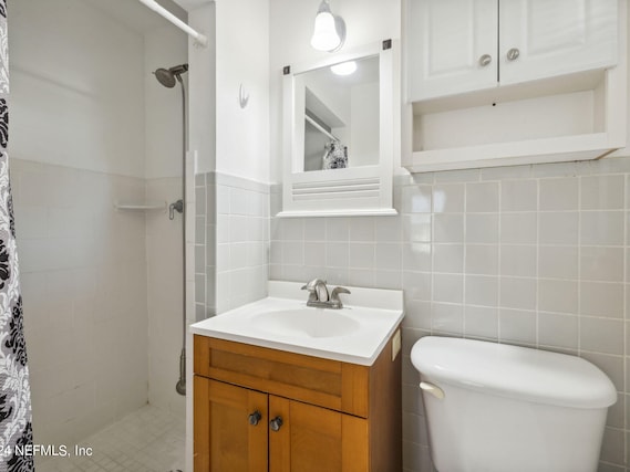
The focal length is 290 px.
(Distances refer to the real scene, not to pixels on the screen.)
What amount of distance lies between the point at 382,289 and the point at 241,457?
2.51 feet

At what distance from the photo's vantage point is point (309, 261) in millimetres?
1376

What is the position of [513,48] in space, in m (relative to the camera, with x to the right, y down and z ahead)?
(0.59, -0.56, 0.85)

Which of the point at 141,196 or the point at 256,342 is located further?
the point at 141,196

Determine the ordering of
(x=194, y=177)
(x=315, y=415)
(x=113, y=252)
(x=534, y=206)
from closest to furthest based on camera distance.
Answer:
1. (x=315, y=415)
2. (x=534, y=206)
3. (x=194, y=177)
4. (x=113, y=252)

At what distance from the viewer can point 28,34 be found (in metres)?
1.35

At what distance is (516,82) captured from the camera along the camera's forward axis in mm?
852

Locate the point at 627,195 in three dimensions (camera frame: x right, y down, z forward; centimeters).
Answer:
(99, -13, 89)

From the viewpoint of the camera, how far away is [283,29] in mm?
1417

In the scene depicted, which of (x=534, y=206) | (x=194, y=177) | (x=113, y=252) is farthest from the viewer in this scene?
(x=113, y=252)

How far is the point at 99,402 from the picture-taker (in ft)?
5.16

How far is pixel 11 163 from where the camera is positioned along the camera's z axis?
1.28 meters

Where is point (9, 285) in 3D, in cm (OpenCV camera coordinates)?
(-69, 11, 69)

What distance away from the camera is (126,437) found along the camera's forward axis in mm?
1559

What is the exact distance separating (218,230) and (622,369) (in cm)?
146

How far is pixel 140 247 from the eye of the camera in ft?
5.79

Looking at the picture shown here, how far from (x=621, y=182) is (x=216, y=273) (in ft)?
4.64

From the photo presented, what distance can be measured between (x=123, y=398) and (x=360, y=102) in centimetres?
201

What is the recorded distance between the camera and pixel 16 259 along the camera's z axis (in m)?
0.72

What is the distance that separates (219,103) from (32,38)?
39.4 inches

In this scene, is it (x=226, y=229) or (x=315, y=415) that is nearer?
(x=315, y=415)

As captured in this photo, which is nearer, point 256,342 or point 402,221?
point 256,342

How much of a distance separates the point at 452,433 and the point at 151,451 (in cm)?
145
